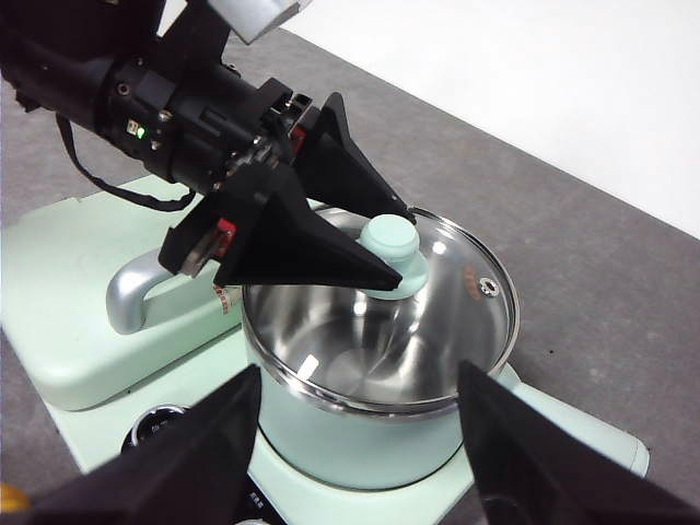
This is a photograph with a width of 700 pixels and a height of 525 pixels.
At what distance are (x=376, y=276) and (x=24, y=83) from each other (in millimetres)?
174

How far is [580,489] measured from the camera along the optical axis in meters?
0.070

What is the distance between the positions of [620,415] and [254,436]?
0.387m

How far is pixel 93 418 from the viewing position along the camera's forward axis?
0.992 ft

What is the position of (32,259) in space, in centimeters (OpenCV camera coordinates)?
(-22.9, -0.1, 34.7)

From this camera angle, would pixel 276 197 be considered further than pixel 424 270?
No

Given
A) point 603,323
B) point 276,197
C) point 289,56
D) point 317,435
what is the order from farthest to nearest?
point 289,56 → point 603,323 → point 317,435 → point 276,197

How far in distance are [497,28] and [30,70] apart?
0.620 metres

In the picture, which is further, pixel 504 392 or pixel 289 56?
pixel 289 56

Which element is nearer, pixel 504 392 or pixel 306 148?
pixel 504 392

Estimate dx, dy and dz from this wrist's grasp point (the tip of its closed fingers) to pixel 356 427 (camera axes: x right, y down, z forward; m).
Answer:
(-0.002, 0.051, 0.118)

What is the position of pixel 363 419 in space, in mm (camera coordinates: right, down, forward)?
(2, 76, 235)

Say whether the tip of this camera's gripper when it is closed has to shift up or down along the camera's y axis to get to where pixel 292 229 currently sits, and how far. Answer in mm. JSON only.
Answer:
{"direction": "up", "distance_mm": 43}

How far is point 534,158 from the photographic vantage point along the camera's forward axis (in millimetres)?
703

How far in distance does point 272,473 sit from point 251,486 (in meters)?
0.014

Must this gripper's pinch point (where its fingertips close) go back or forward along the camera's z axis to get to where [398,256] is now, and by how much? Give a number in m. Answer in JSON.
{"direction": "forward", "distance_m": 0.130}

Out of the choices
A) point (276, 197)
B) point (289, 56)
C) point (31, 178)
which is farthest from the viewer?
point (289, 56)

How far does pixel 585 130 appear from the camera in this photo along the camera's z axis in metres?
0.647

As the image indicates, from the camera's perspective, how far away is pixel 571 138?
0.665 m

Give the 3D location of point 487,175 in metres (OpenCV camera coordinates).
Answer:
(0.171, -0.114, 0.656)

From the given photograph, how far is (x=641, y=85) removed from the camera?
22.77 inches

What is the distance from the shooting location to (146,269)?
0.302m

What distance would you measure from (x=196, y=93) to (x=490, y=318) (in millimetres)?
194

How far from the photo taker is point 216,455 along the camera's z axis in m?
0.092

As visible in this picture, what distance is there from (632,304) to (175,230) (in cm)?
46.4

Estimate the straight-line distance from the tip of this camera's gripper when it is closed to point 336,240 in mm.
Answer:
105

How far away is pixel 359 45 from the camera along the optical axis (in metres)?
0.868
